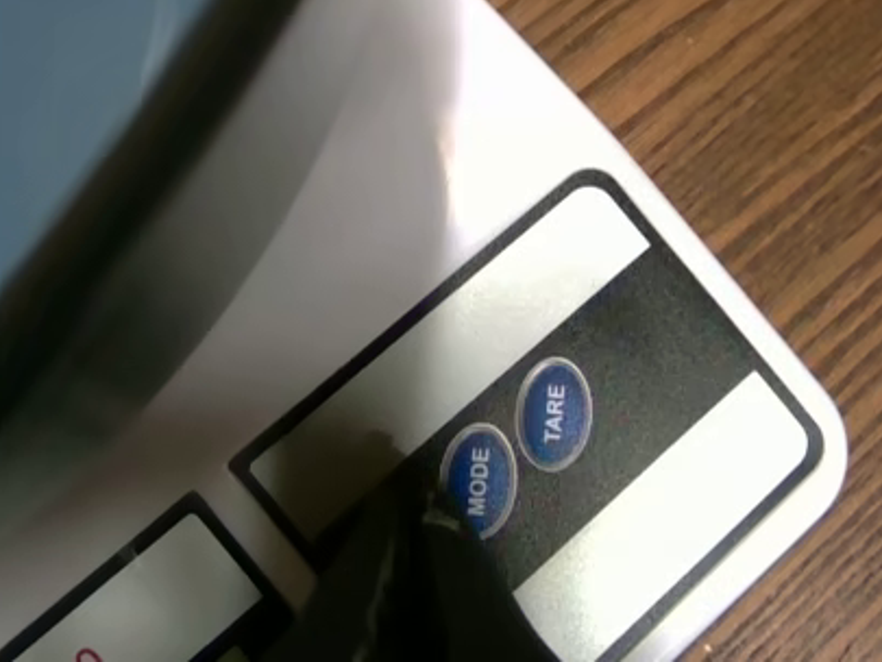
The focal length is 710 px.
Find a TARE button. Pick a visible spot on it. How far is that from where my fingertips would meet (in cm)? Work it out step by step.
Where the fingertips would meet: at (415, 522), depth ~ 9.5 cm
TARE button: at (554, 397), depth ~ 10.1 cm
Ahead = object depth - fingertip depth = 10.1 - 9.5 = 0.6 cm
Right of the fingertips ~ 2.0 cm
Down from the fingertips ~ -1.6 cm
Distance = sqrt(ahead**2 + right**2 + down**2) = sqrt(0.6**2 + 2.0**2 + (-1.6)**2) = 2.6 cm
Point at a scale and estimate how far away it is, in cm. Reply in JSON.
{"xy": [491, 327], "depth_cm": 10.1}
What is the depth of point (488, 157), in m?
0.104
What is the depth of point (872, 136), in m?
0.128
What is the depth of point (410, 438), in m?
0.099
